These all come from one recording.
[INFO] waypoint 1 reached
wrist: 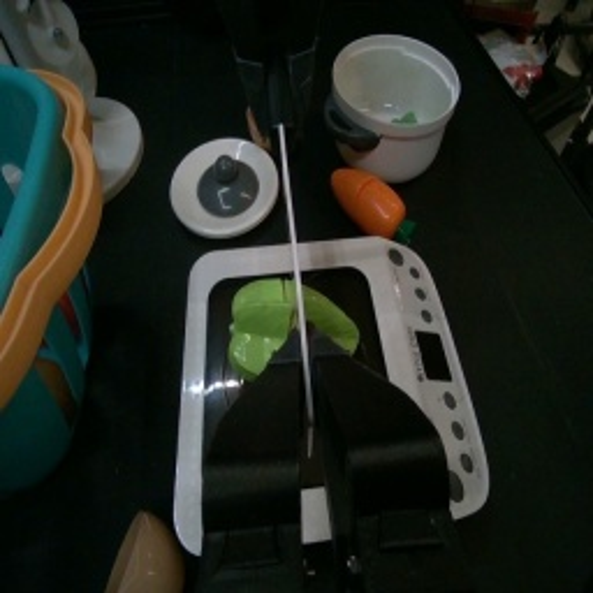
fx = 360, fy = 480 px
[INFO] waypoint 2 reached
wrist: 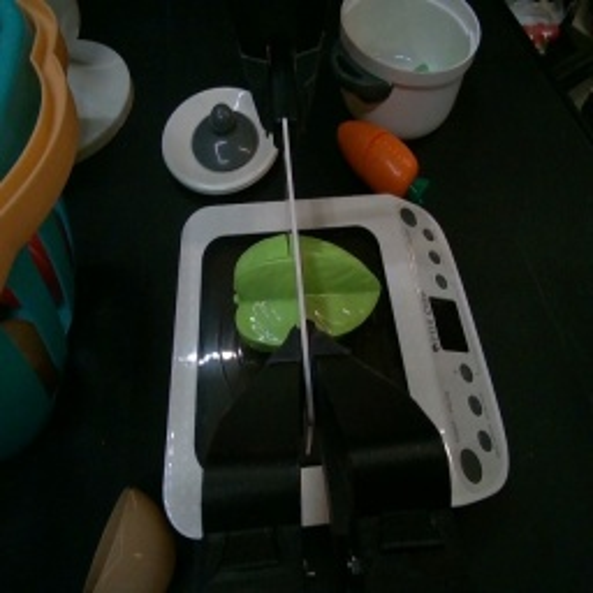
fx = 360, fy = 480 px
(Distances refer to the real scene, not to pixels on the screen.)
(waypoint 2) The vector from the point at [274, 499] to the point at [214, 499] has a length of 0.012 metres.
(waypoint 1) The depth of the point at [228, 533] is 0.071 metres.
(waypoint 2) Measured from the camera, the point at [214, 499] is 0.071 metres away.
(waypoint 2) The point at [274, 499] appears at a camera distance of 0.071 metres.
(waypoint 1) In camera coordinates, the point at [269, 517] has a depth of 0.071 metres.
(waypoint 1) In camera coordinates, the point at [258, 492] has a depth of 0.071 metres.
